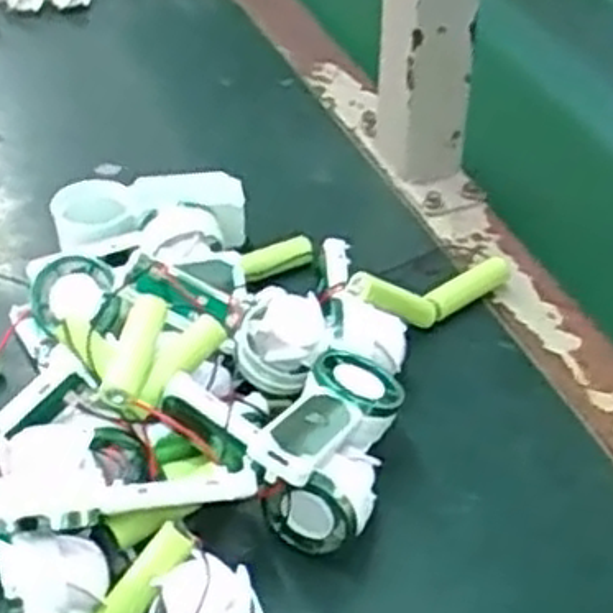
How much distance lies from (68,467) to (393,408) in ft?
0.451

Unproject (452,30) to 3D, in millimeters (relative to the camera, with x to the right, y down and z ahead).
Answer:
(82, -152, 595)

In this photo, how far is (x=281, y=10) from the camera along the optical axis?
2.935ft

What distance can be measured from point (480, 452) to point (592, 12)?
58.0cm

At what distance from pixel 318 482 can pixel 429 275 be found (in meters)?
0.194

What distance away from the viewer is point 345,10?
1197mm

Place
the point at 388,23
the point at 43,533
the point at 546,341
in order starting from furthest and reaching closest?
the point at 388,23, the point at 546,341, the point at 43,533

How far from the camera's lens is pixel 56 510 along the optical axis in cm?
38.2

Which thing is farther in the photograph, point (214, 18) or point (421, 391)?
point (214, 18)

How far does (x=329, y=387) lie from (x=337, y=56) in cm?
42.9

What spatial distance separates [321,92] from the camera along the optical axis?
0.744 meters

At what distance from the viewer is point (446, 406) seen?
0.482 meters

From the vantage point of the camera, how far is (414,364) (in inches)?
20.07

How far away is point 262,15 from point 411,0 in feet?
1.057

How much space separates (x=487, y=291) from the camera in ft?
1.822

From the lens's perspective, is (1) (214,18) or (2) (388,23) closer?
(2) (388,23)

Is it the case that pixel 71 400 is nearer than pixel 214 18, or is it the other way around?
pixel 71 400

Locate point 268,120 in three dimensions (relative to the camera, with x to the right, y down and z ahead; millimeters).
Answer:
(-24, -119, 696)

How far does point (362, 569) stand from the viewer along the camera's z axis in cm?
41.5

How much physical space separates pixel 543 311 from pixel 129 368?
21.5cm

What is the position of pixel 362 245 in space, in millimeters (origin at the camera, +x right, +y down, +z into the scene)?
(32, -35, 610)

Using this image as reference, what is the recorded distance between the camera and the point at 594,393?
0.494 m

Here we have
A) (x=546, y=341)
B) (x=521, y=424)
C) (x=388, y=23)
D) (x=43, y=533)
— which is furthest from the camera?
(x=388, y=23)
